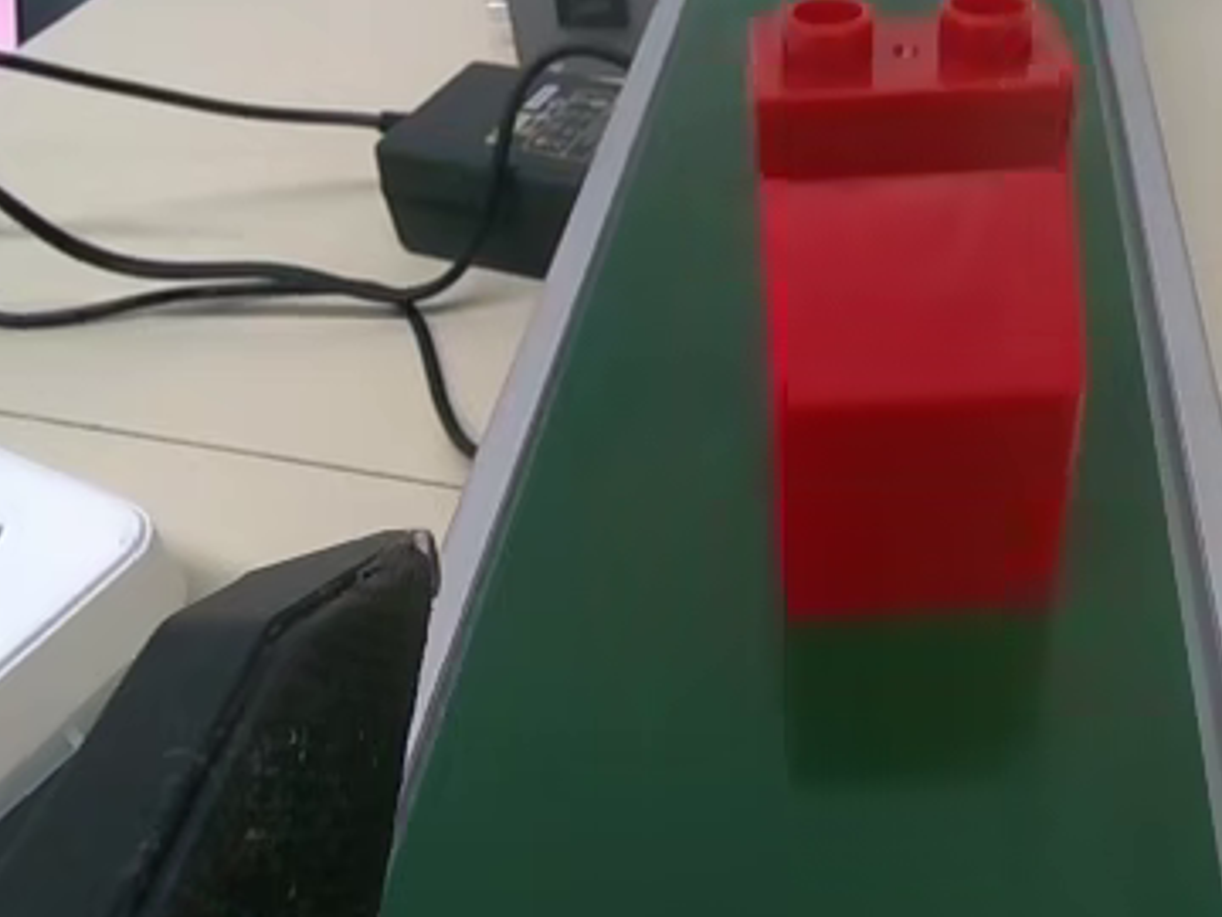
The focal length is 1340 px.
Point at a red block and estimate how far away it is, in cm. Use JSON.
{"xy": [928, 358], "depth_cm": 13.4}
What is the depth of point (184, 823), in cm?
6.1
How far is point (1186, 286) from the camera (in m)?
0.193
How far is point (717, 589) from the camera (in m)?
0.150
